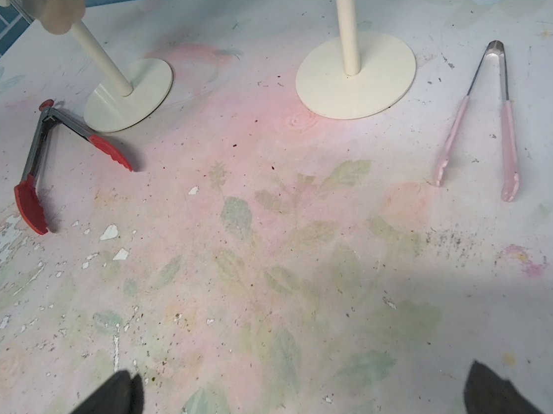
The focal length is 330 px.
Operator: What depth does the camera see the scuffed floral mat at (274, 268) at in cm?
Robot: 30.3 cm.
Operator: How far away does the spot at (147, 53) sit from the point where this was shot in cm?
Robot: 54.3 cm.
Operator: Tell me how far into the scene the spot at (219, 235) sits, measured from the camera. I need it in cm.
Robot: 33.5 cm.
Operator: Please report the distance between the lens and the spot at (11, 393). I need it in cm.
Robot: 31.9 cm.
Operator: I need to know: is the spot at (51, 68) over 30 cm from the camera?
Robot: Yes.
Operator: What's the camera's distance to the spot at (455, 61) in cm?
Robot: 36.0 cm.
